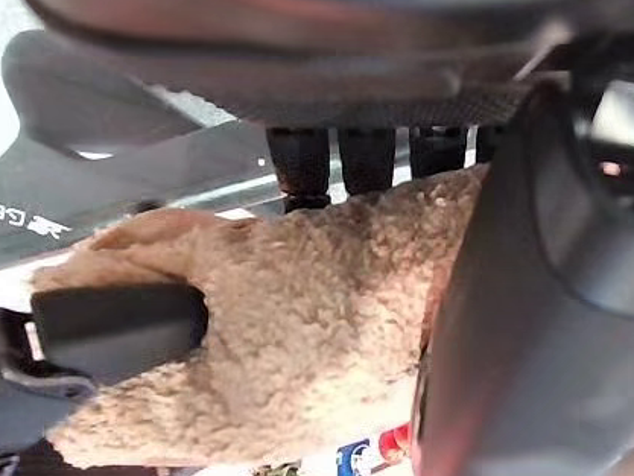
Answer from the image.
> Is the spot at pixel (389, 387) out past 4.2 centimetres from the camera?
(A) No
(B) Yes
B
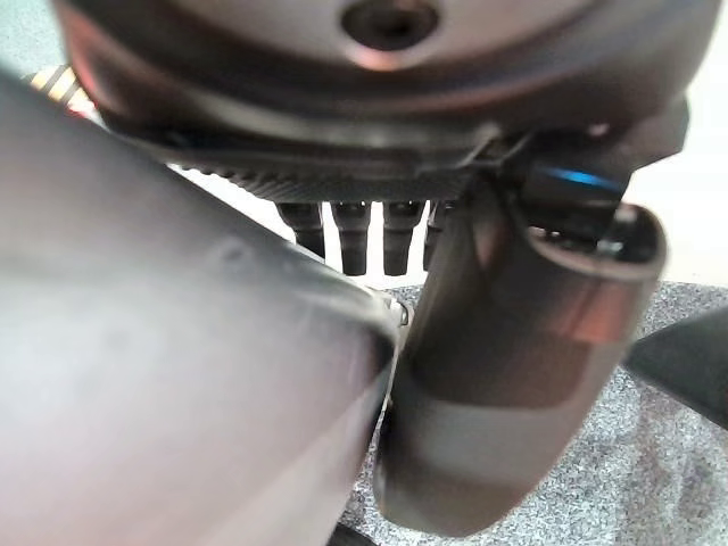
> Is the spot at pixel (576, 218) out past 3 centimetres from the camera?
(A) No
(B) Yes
B
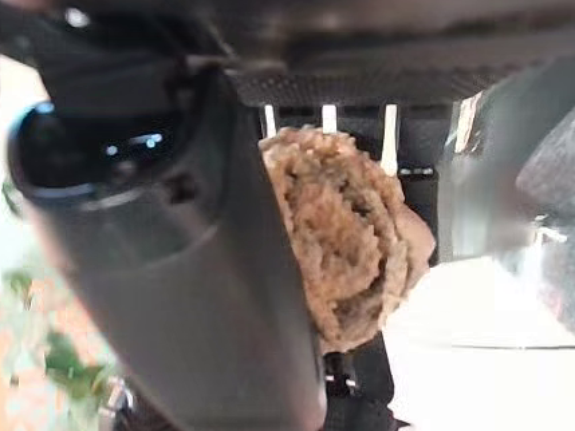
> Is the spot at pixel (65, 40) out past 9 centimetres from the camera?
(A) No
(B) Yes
A
